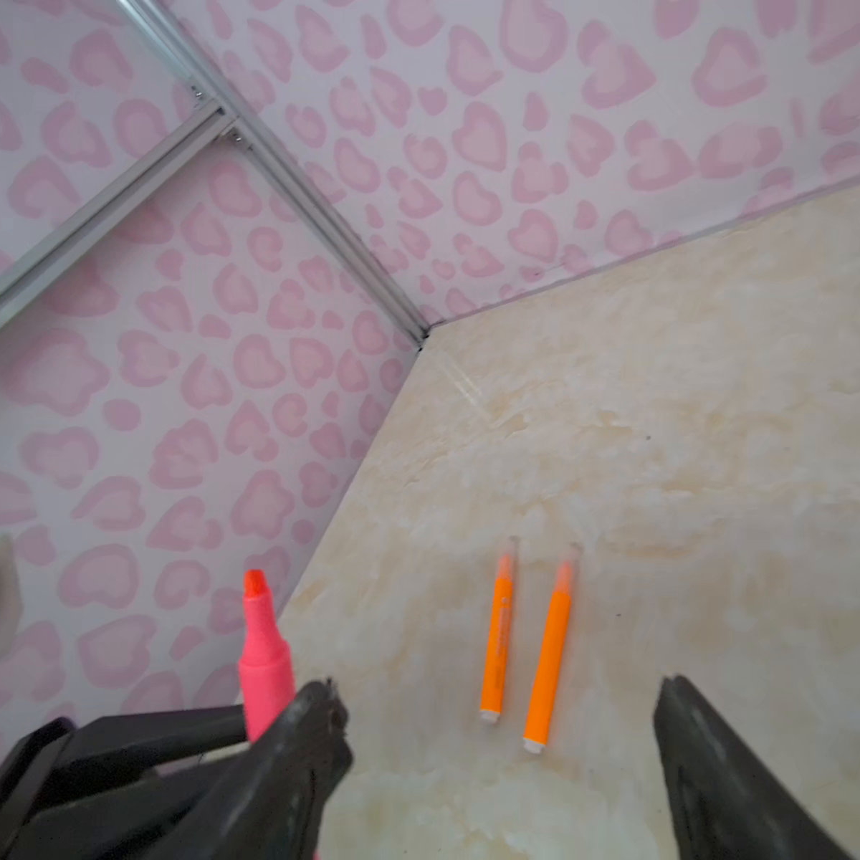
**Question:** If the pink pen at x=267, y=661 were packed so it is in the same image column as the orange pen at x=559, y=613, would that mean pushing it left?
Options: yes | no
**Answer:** no

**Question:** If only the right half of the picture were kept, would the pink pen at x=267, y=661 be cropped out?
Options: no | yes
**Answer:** yes

